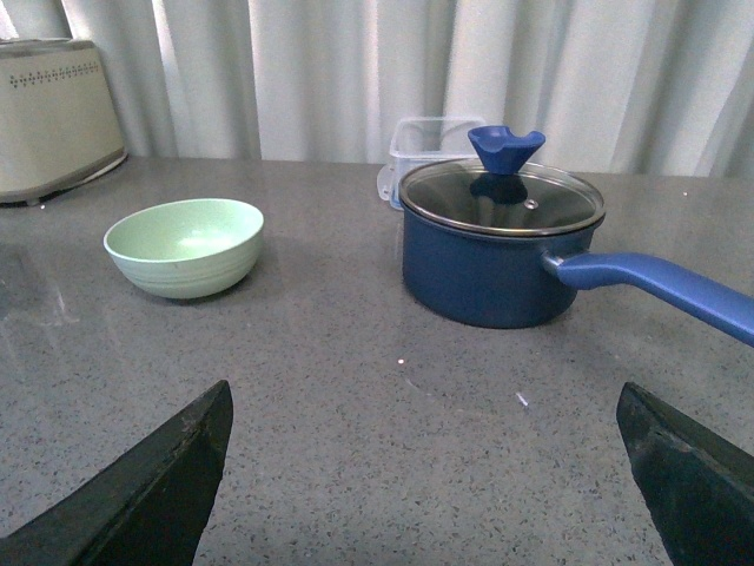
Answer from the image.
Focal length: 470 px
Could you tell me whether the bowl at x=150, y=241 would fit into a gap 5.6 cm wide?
No.

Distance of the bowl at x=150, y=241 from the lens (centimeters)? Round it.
44

